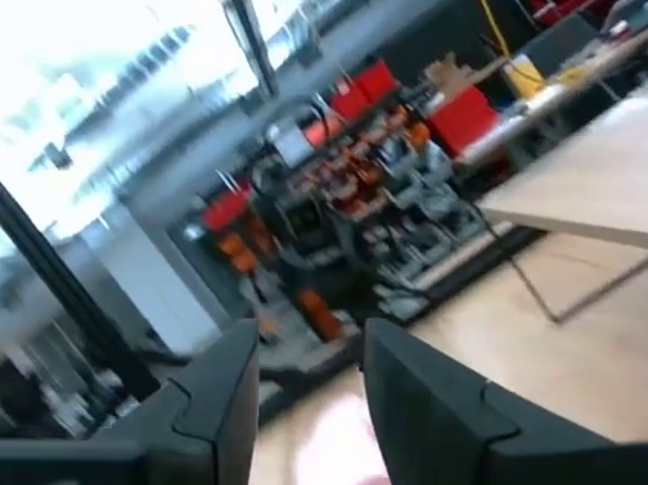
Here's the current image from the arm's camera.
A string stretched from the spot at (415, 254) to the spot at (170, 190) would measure 2.77 m.
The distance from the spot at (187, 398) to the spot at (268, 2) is 5.37 m.
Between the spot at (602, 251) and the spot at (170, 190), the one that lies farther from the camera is the spot at (170, 190).
